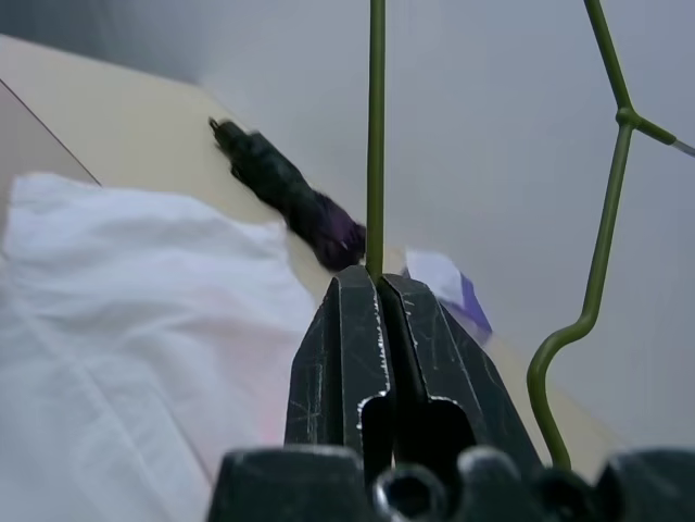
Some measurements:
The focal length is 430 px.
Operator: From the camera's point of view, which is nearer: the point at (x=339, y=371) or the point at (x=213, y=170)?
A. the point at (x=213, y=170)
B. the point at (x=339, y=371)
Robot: B
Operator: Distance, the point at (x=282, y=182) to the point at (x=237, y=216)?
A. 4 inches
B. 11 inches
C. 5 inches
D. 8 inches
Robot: A
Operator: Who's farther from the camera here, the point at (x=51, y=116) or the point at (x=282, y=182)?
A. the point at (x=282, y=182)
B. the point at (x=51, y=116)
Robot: A
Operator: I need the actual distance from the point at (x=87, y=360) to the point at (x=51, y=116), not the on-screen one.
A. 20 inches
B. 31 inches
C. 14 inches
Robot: C
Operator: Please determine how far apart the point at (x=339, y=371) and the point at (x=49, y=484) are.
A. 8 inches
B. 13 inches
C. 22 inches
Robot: A
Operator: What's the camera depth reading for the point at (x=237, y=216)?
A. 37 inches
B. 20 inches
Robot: B
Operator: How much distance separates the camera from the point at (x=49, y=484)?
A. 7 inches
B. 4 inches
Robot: A
